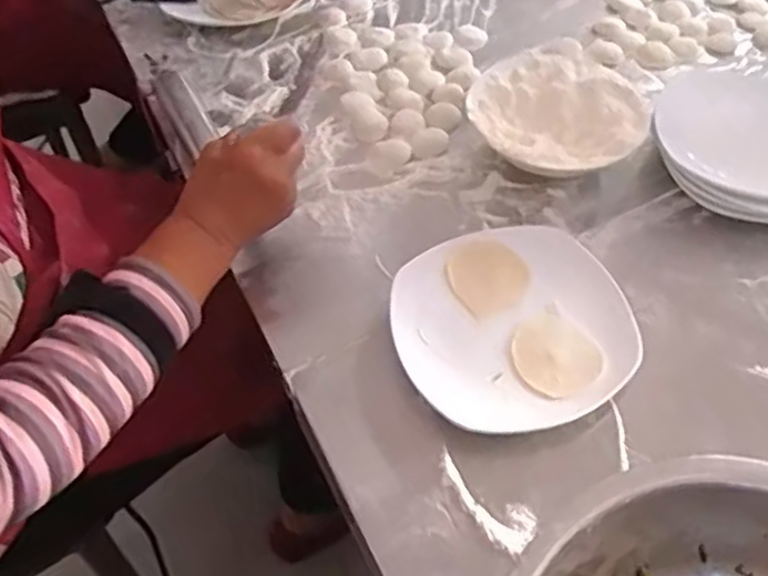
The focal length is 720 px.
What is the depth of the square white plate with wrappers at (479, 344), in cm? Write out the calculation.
Edges: (391, 329), (640, 331)
Real span ≈ 19.7 cm
Apparent span = √((640 − 391)² + (331 − 329)²) = 249 px
Depth = focal length × real span / apparent span = 720 × 19.7 / 249 = 57.0 cm
